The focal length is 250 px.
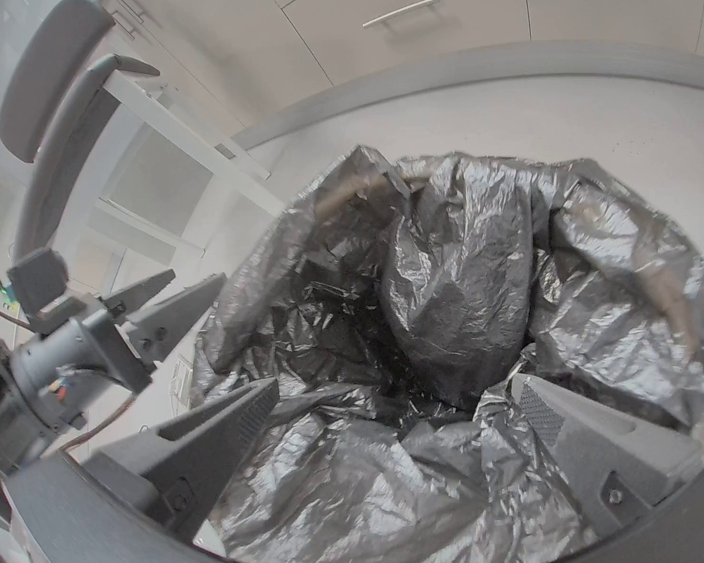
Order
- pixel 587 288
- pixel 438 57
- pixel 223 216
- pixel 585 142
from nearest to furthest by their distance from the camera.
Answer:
pixel 587 288 < pixel 585 142 < pixel 438 57 < pixel 223 216

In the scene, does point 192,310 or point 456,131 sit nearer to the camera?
point 192,310

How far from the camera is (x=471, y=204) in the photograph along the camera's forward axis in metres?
0.09

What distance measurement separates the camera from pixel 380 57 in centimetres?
40.1

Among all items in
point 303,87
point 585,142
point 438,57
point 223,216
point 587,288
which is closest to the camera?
point 587,288

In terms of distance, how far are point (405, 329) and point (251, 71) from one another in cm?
73.9

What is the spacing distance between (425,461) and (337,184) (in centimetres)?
12.3

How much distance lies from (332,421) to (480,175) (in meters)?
0.13

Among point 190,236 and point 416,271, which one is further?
point 190,236

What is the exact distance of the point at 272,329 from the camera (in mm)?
137

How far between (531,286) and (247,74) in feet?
2.56

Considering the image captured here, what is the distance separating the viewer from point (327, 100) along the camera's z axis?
60.5cm

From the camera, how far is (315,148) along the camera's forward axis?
637 millimetres

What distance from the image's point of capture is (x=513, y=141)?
1.093 ft

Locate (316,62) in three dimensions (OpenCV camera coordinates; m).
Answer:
(-0.102, -0.503, 0.445)

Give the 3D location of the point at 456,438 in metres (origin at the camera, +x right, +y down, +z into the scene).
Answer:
(0.040, 0.065, 0.085)

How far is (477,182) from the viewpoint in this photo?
0.280ft

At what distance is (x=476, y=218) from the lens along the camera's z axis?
89 mm

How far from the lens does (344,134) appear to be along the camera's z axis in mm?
592

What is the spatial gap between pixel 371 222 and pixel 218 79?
2.571 ft

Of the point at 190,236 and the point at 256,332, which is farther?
the point at 190,236

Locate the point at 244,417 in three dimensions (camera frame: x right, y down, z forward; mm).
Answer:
(-37, 45, 75)

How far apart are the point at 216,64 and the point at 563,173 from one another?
0.82 metres
